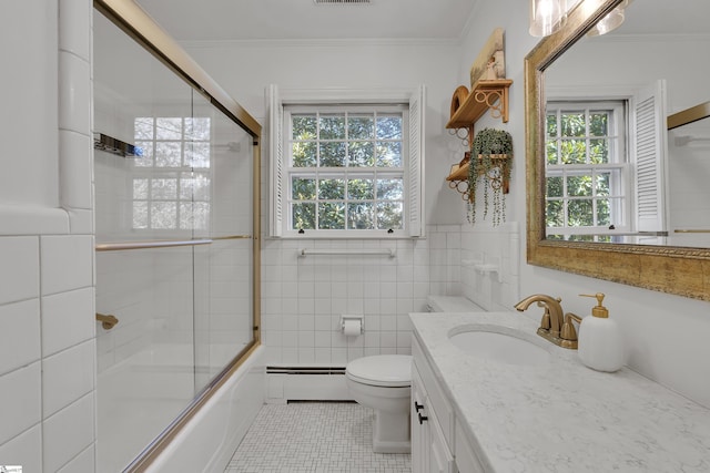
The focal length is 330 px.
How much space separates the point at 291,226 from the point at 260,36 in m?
1.39

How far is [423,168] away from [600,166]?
128 cm

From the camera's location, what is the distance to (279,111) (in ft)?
7.57

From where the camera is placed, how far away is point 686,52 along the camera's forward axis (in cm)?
74

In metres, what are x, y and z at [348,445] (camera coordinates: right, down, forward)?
(-0.03, 1.18, 1.83)

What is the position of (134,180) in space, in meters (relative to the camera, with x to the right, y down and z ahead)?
(-1.05, -0.27, 1.56)

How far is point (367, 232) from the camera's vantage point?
95.6 inches

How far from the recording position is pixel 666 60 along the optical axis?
2.57ft

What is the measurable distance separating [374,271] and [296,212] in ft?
2.44

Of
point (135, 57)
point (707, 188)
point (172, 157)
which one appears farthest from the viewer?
point (172, 157)

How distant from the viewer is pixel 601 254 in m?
0.99

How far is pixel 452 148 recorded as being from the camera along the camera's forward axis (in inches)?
93.4

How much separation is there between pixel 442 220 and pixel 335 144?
0.99 m

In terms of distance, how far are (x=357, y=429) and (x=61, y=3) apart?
222 cm

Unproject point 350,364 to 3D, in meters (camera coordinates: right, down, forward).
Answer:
(-0.03, 0.75, 1.90)

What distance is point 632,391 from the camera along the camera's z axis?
0.75 meters

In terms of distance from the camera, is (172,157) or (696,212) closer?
(696,212)

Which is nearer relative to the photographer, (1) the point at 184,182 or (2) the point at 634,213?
(2) the point at 634,213

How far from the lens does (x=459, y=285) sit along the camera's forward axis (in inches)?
93.6

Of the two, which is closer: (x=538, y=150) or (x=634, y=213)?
(x=634, y=213)

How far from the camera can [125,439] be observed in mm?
1212

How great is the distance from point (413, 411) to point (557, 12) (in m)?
1.58

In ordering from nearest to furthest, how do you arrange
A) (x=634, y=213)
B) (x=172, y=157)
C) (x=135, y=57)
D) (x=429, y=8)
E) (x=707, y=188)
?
(x=707, y=188), (x=634, y=213), (x=135, y=57), (x=172, y=157), (x=429, y=8)
